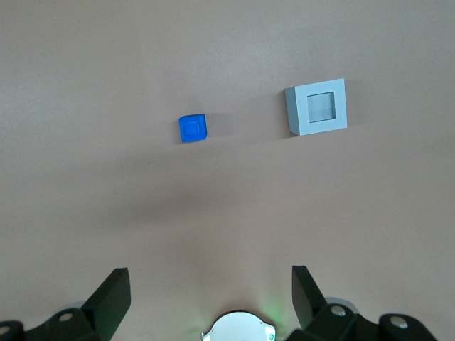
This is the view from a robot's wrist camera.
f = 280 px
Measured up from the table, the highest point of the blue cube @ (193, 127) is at eight centimetres.
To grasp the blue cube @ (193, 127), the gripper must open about five centimetres.
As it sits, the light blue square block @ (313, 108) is eight centimetres tall.
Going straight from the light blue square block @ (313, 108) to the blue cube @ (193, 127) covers twenty-three centimetres.
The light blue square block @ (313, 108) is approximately eleven centimetres in width.
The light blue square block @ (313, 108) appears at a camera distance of fifty-one centimetres.
